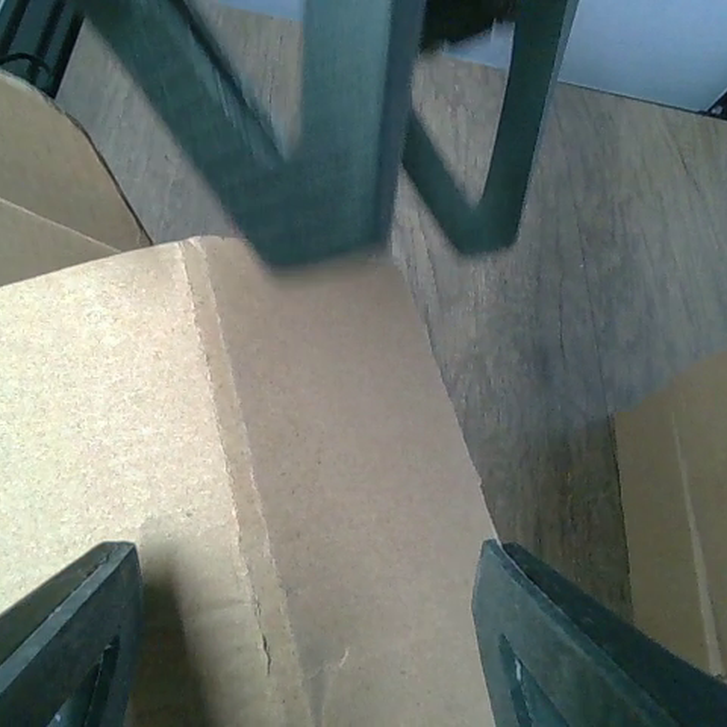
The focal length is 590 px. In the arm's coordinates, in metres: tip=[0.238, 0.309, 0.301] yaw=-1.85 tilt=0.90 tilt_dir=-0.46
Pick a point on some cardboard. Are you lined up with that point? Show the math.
Cardboard: at (237, 420)
Going straight down, the gripper lands at: (306, 578)
Gap right in the picture ≈ -0.013 m
Gap up in the picture ≈ 0.026 m
Picture right, in the arm's axes = (cos(yaw), sin(yaw)) = (cos(-1.85), sin(-1.85)) = (-0.276, -0.961)
Picture up, in the arm's axes = (-sin(yaw), cos(yaw)) = (0.961, -0.276)
Move = gap right · picture right + gap up · picture up = -0.013 · (-0.276, -0.961) + 0.026 · (0.961, -0.276) = (0.029, 0.005) m
Target = tip + move = (0.238, 0.309) + (0.029, 0.005) = (0.267, 0.314) m
Length of the move = √(0.029² + 0.005²) = 0.029 m
Lined up (within 0.02 m)? 0.029 ≥ 0.02, so no
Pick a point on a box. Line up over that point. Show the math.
Box: at (702, 450)
Going straight down, the gripper lands at: (306, 578)
Gap right in the picture ≈ 0.297 m
Gap up in the picture ≈ 0.099 m
Picture right, in the arm's axes = (cos(yaw), sin(yaw)) = (cos(-1.85), sin(-1.85)) = (-0.276, -0.961)
Picture up, in the arm's axes = (-sin(yaw), cos(yaw)) = (0.961, -0.276)
Move = gap right · picture right + gap up · picture up = 0.297 · (-0.276, -0.961) + 0.099 · (0.961, -0.276) = (0.013, -0.313) m
Target = tip + move = (0.238, 0.309) + (0.013, -0.313) = (0.251, -0.004) m
Length of the move = √(0.013² + (-0.313)²) = 0.313 m
Lined up before moving (within 0.02 m)? 0.313 ≥ 0.02, so no
